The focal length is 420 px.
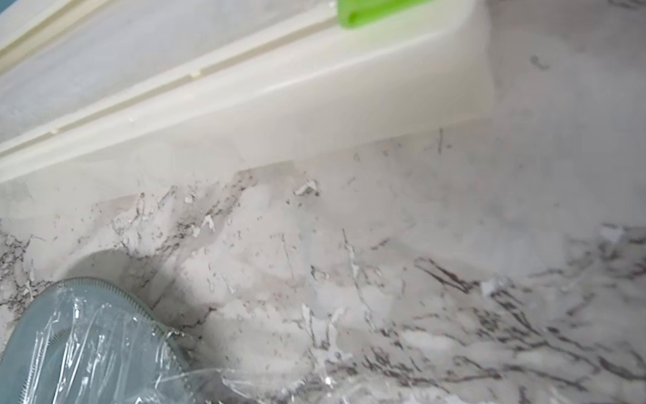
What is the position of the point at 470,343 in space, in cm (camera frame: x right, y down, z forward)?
(5.1, 4.7, 16.0)

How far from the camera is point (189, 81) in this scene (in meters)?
0.133

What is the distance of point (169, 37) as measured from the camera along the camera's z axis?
0.467ft

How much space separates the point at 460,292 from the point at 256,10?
0.381ft

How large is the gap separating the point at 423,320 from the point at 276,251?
0.071 metres

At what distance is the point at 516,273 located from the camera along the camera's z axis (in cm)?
15.7

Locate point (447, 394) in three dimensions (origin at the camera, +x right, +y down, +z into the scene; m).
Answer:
(0.044, 0.065, 0.161)

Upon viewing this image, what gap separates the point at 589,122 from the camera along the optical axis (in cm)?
15.3

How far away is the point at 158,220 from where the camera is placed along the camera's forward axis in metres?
0.237

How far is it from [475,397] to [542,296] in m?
0.040

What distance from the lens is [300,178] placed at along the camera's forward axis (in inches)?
7.81

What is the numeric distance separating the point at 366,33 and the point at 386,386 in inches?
4.92

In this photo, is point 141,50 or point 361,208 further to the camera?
point 361,208

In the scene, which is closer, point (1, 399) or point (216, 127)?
point (216, 127)

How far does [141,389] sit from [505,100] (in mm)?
209

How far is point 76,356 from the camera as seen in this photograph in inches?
9.28

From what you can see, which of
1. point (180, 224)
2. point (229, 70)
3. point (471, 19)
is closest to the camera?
point (471, 19)

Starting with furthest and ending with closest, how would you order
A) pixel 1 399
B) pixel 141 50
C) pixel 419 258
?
pixel 1 399 → pixel 419 258 → pixel 141 50

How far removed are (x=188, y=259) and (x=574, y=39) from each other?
0.622 feet

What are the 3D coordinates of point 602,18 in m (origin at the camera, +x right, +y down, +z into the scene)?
(0.090, -0.057, 0.156)

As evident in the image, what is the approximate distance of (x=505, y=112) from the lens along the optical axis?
0.540ft

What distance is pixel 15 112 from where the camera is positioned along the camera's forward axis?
0.188 m

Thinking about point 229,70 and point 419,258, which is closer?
point 229,70
